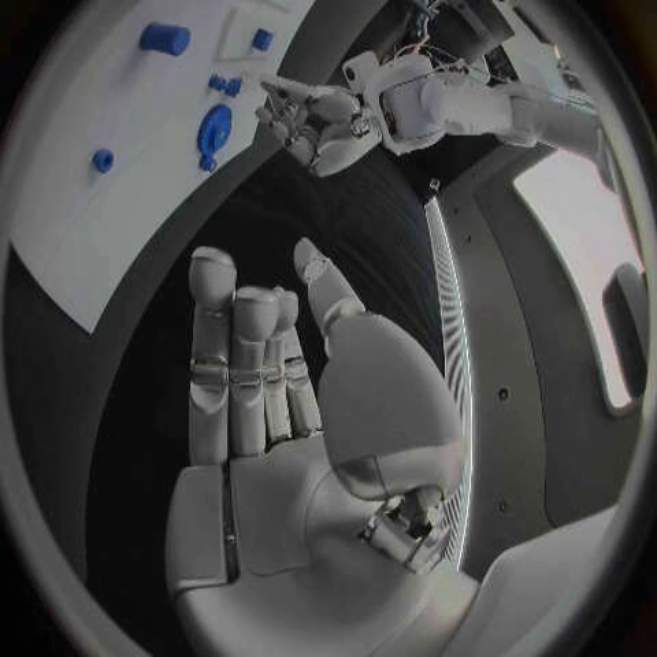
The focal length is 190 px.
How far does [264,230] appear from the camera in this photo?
727 mm

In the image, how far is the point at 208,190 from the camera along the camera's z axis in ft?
0.854

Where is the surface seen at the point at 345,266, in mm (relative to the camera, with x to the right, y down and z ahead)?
(124, -259, 940)

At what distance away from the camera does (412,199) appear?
6.160 ft

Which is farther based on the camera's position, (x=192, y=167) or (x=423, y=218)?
(x=423, y=218)

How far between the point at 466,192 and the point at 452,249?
26.80 inches

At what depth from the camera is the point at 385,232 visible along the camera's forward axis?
4.147 feet

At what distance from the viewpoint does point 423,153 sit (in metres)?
1.693

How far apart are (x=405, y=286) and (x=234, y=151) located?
125.3 cm

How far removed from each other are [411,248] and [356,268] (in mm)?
820

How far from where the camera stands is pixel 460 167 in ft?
5.131

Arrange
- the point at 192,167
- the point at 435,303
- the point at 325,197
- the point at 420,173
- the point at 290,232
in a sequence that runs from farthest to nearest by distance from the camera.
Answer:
the point at 420,173 > the point at 435,303 > the point at 325,197 > the point at 290,232 > the point at 192,167

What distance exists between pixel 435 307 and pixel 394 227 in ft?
2.240

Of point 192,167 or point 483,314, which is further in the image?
point 483,314

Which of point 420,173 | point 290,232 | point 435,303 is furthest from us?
point 420,173

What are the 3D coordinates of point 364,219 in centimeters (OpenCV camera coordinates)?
(29.1, -58.8, 115.1)

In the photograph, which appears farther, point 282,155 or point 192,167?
point 282,155

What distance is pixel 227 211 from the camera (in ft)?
2.134

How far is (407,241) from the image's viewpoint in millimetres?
1444

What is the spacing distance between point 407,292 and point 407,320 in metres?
0.193

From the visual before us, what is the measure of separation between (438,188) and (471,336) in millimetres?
1725

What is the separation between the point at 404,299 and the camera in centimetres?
119.3

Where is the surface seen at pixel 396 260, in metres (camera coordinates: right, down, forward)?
(0.540, -0.393, 1.247)
